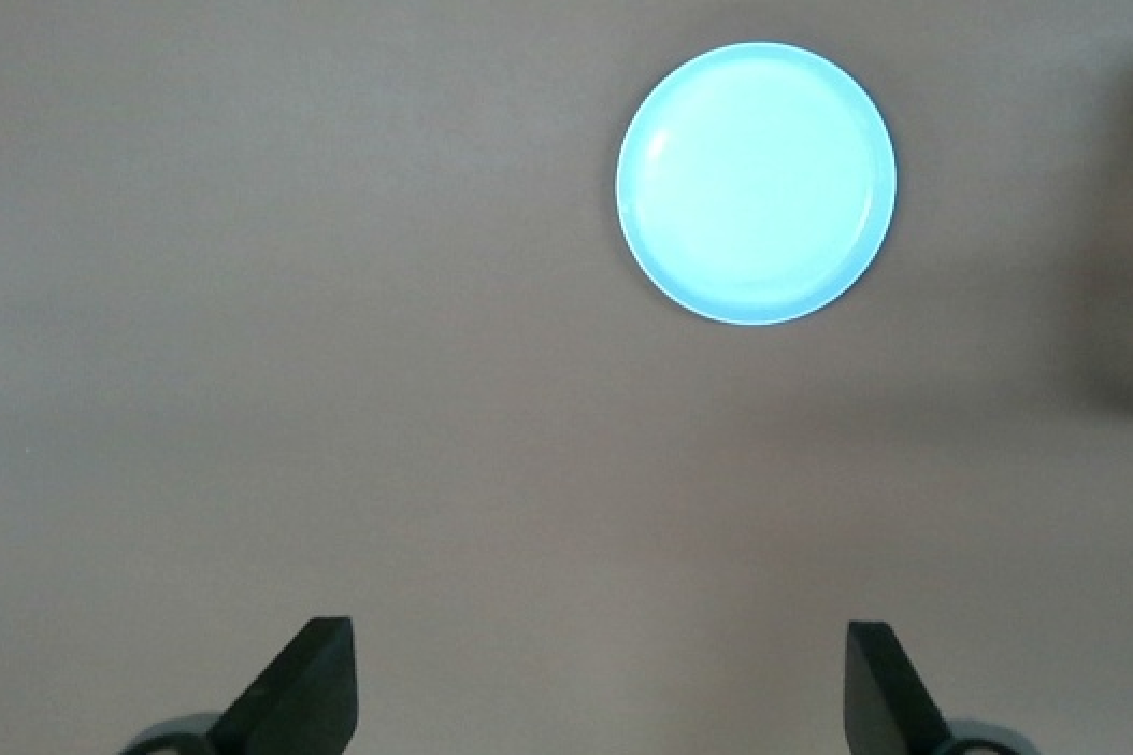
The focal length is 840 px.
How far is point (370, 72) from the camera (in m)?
0.578
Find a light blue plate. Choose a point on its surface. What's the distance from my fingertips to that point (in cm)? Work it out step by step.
Where the fingertips would meet: pixel (599, 668), depth ≈ 16.4 cm
Light blue plate: pixel (757, 181), depth ≈ 56.7 cm
Forward = object depth − fingertip depth = 56.7 − 16.4 = 40.3 cm
Right of the fingertips ≈ 8.2 cm
Down from the fingertips ≈ -17.9 cm
Distance = √(forward² + right² + down²) = √(40.3² + 8.2² + (-17.9)²) = 44.9 cm
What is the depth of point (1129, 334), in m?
0.576
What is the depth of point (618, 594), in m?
0.645
